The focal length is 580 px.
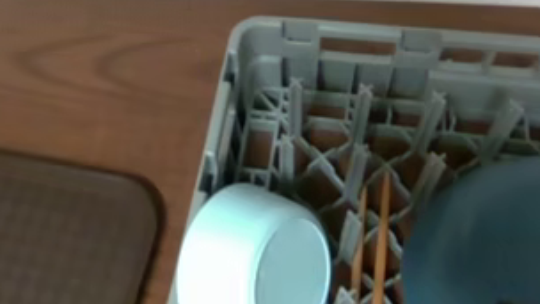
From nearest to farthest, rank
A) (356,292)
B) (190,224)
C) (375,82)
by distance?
(190,224), (356,292), (375,82)

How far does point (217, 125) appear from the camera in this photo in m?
0.435

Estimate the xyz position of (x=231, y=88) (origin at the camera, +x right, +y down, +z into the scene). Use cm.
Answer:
(-3.2, -5.2, 47.0)

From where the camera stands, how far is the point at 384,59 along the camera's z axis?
0.494m

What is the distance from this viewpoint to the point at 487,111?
518 millimetres

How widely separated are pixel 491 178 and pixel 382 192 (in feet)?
0.344

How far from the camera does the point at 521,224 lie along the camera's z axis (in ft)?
1.281

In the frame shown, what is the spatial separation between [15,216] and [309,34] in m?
0.309

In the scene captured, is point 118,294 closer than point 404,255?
No

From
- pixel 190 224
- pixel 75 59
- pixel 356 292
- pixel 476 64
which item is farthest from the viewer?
pixel 75 59

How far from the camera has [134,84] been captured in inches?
22.75

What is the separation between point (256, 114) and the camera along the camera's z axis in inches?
21.09

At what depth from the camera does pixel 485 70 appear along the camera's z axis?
0.480 metres

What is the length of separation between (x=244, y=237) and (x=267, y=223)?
0.69 inches

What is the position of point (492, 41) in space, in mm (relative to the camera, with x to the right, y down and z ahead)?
(168, -84, 463)

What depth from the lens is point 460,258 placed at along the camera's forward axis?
38.3 cm

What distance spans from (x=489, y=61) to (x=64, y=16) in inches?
17.17

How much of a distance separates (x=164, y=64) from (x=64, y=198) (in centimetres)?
17.2

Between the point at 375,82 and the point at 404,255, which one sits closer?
the point at 404,255

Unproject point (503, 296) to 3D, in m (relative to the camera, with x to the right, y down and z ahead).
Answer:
(0.139, 0.086, 0.369)

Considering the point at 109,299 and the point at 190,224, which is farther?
the point at 109,299

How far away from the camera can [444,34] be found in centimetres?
46.8

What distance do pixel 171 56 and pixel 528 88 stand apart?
0.329m
